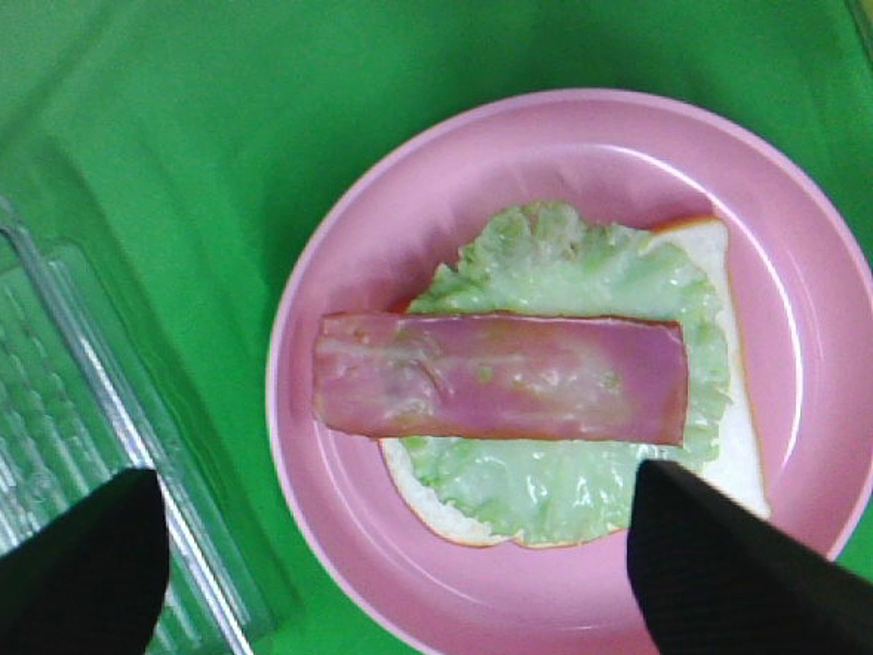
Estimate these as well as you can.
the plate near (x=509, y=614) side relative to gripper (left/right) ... right
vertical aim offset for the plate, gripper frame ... down by 13.2 centimeters
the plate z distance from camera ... 28.3 centimeters
